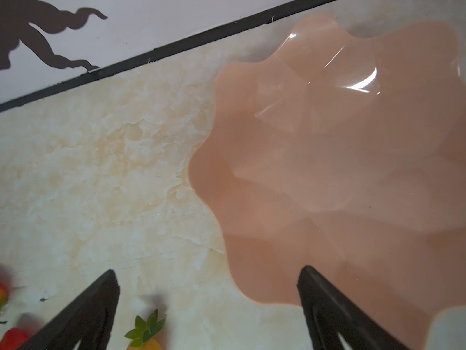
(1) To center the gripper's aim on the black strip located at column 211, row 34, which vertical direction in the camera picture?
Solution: Up.
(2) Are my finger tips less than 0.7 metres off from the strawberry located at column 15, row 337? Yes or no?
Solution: Yes.
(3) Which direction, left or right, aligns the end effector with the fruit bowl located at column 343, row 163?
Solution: Right.
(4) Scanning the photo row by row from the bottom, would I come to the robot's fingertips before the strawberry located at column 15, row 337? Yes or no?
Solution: No.
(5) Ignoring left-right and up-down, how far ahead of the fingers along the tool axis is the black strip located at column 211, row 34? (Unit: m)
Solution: 0.310 metres.
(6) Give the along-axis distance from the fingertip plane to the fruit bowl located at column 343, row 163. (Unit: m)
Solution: 0.136 metres.
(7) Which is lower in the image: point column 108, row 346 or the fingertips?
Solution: Point column 108, row 346.
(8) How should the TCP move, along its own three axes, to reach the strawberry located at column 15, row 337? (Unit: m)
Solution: Left 0.236 metres; down 0.188 metres; forward 0.063 metres.
